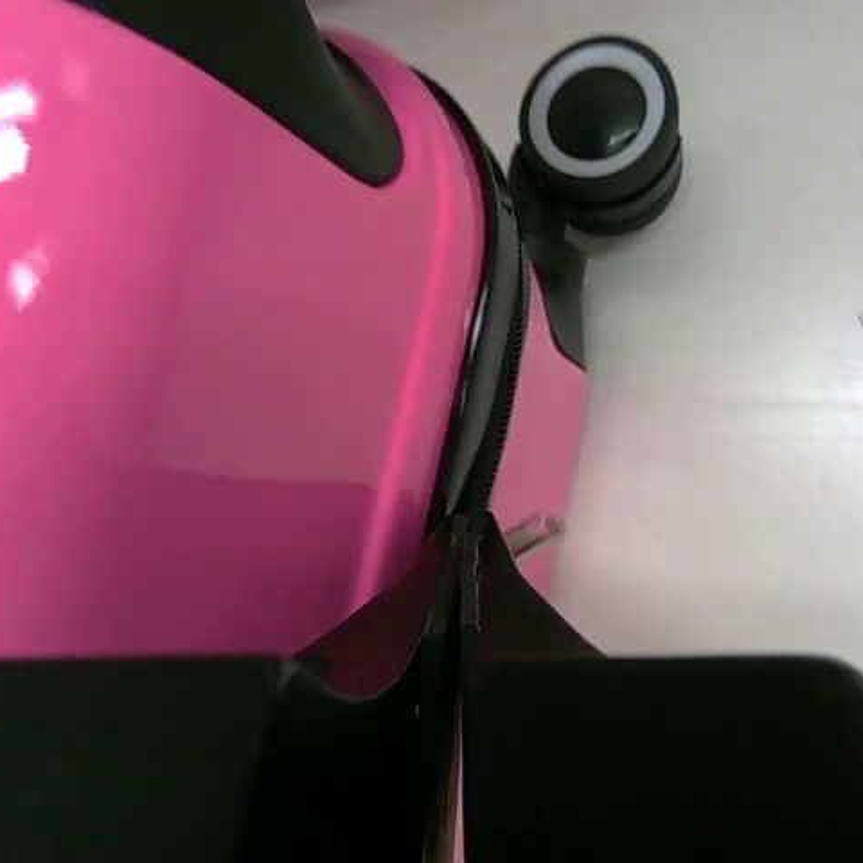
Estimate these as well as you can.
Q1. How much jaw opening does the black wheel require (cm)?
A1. 5.2 cm.

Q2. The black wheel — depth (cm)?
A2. 24.0 cm.

